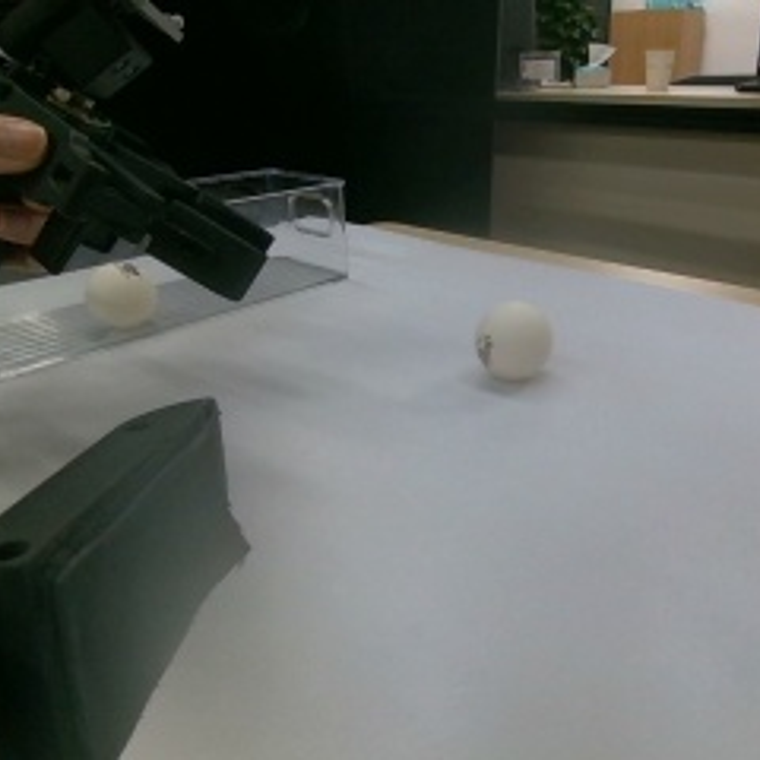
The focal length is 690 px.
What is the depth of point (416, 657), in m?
0.19
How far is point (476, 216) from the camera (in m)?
1.25
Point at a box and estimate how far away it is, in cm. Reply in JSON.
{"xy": [292, 201], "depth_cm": 47.3}
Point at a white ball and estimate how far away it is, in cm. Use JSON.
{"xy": [517, 324], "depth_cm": 33.7}
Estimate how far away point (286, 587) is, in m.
0.22
